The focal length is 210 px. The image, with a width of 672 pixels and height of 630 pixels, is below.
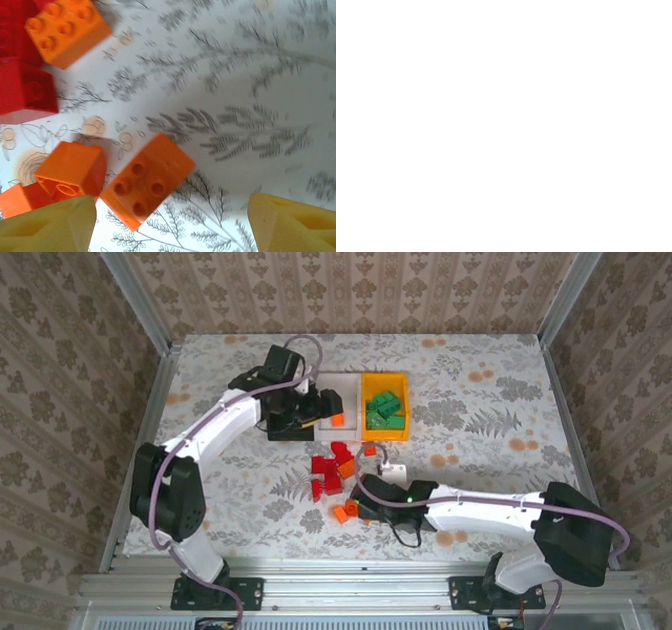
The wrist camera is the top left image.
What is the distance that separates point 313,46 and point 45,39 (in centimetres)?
17.5

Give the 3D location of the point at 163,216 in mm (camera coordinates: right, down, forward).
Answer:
(-4, 63, 140)

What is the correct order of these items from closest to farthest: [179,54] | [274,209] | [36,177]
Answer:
[274,209] < [36,177] < [179,54]

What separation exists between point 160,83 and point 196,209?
0.295 feet

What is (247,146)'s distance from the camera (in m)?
0.134

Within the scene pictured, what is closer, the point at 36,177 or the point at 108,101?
the point at 36,177

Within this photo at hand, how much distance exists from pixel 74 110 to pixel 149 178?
8.0 centimetres

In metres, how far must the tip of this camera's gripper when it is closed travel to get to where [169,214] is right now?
0.053

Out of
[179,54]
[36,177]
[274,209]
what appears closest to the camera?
[274,209]

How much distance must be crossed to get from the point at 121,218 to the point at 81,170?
39 mm

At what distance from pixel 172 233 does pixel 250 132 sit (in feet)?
0.282

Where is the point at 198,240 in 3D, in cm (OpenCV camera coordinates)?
(2.0, 7.7, 13.6)

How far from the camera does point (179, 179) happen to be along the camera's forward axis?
12.3 centimetres

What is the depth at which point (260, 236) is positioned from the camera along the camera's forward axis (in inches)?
3.27

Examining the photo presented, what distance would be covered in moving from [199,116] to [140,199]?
65mm

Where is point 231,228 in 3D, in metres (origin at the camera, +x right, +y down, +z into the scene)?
(0.041, 0.068, 0.134)

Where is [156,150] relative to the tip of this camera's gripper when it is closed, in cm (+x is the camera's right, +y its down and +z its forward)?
(-0.9, -2.1, 3.3)

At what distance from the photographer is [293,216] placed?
6.9 centimetres

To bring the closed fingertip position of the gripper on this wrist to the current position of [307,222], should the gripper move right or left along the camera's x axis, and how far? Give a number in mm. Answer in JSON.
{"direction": "right", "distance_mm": 48}

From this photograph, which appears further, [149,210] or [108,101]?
[108,101]

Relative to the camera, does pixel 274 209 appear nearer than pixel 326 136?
Yes

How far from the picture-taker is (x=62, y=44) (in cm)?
13.5

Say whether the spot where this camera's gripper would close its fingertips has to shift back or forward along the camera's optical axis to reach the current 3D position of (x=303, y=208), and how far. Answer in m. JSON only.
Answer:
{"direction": "back", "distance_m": 0.020}

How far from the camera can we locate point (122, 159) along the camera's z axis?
0.146 m

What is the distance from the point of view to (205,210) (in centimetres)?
13.6

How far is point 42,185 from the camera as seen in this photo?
0.128 m

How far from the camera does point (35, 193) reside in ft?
0.423
